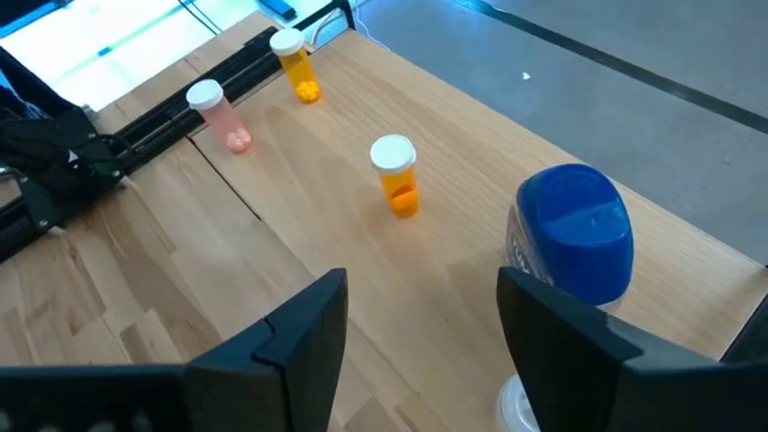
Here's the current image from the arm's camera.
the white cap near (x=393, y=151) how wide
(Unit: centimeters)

approximately 3 centimeters

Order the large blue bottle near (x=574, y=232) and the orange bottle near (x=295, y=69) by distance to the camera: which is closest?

the large blue bottle

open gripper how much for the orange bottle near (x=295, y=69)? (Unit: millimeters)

approximately 24 millimeters

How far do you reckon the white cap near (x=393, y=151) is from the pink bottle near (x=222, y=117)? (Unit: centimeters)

approximately 16 centimeters

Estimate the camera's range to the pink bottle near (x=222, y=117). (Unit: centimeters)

approximately 31 centimeters

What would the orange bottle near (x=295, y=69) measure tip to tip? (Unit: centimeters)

approximately 6 centimeters

